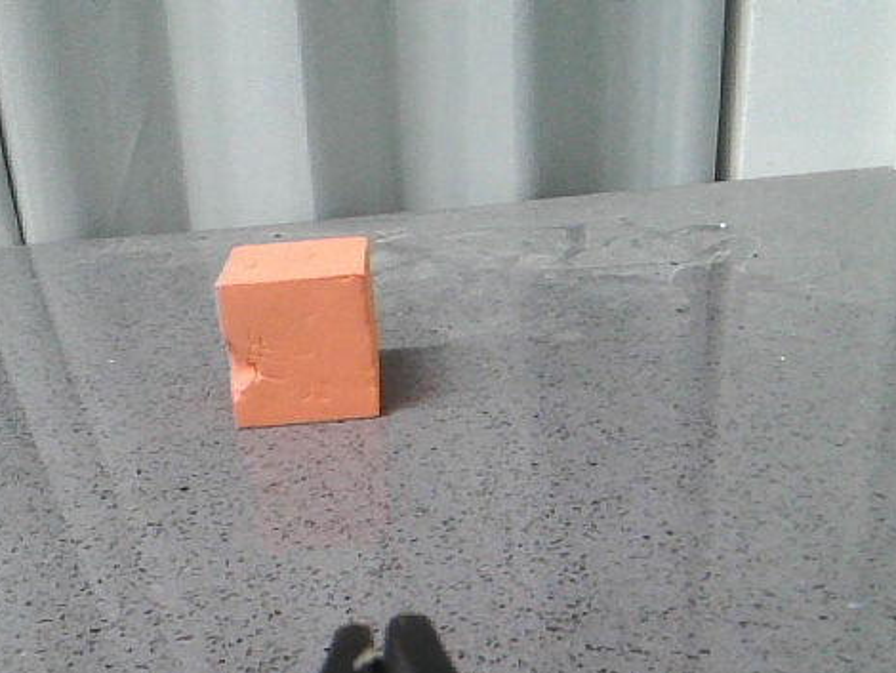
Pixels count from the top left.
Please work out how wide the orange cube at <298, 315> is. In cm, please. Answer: 6.0 cm
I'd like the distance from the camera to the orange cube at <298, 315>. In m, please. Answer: 0.367 m
